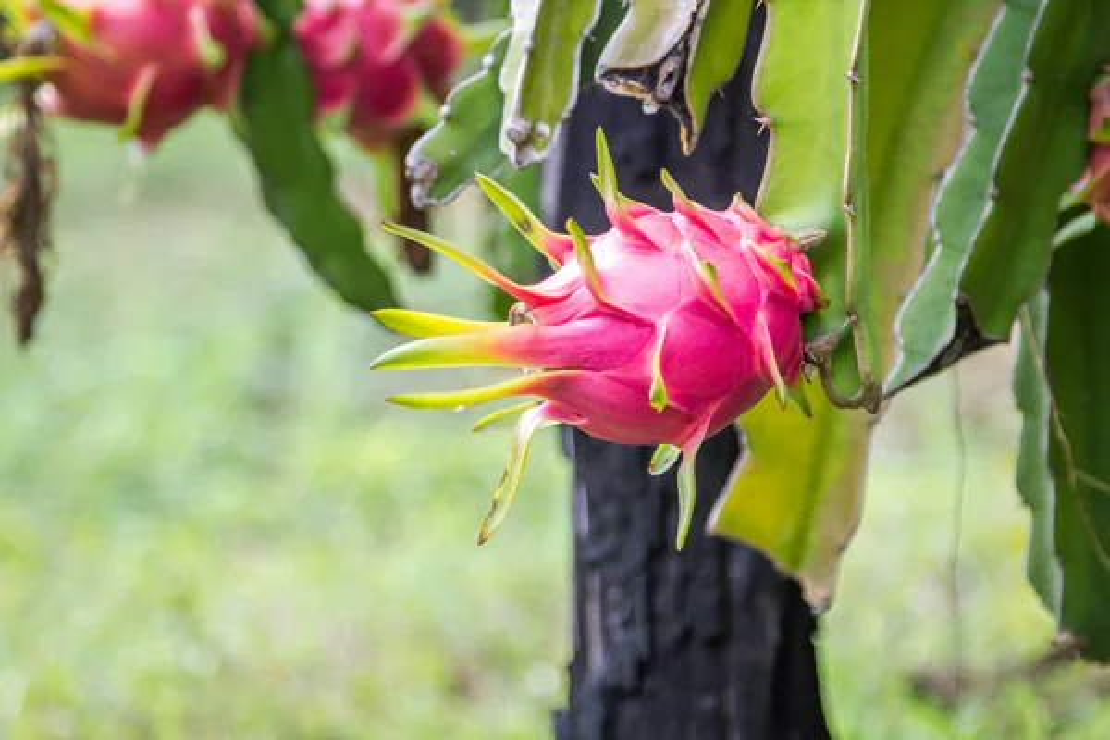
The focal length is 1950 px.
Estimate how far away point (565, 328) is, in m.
0.67
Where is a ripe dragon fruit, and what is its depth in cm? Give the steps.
Location: (626, 328)
Endpoints: (378, 369), (822, 298)
Size in the image = sqrt((822 - 378)**2 + (369 - 298)**2) = 450 px
Actual size ~ 15.5 cm
Depth = focal length * actual size / size in the image = 1950 * 15.5 / 450 = 67.2 cm
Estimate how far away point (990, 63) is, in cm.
80.7
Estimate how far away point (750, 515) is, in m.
0.90
